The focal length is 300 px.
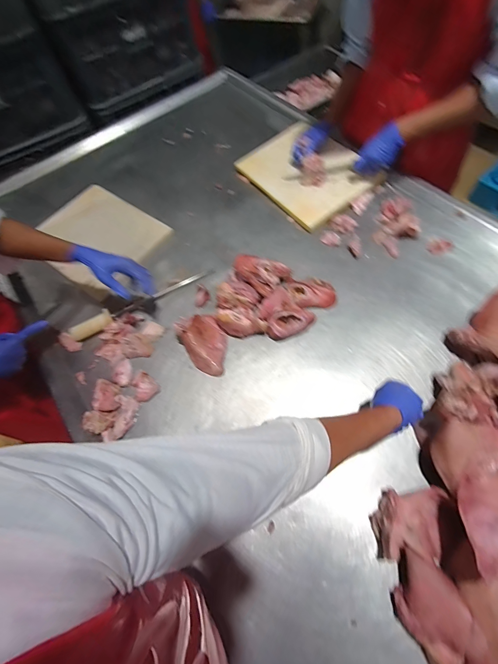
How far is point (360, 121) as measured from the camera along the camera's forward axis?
86.8 cm

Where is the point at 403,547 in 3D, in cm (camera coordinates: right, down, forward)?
(26.1, 36.5, 51.0)

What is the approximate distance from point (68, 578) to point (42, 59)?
1.39 metres

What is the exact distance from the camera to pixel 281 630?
0.50 meters

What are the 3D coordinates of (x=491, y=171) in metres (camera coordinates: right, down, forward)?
(1.437, -0.950, 1.785)

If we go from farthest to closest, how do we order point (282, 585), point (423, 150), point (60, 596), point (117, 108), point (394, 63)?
1. point (117, 108)
2. point (423, 150)
3. point (394, 63)
4. point (282, 585)
5. point (60, 596)

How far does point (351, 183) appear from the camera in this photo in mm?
889

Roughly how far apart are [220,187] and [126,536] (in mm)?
987

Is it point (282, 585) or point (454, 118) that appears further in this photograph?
point (454, 118)

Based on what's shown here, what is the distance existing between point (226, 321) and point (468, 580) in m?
0.64

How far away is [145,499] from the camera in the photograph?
211mm

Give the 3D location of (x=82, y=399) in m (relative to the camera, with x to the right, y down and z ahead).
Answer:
(-0.413, 0.167, 0.747)

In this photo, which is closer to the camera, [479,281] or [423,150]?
[479,281]

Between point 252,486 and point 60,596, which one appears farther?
point 252,486

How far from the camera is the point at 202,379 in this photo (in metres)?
0.71

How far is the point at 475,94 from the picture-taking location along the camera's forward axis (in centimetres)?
68.3

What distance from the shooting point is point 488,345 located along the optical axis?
2.016 ft

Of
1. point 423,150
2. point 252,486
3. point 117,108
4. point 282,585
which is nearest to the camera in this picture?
point 252,486

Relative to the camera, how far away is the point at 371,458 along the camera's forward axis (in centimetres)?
61.9

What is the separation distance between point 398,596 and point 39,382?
92.7 centimetres

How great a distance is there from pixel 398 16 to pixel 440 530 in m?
1.07

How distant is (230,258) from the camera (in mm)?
881

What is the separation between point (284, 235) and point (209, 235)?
0.23 m
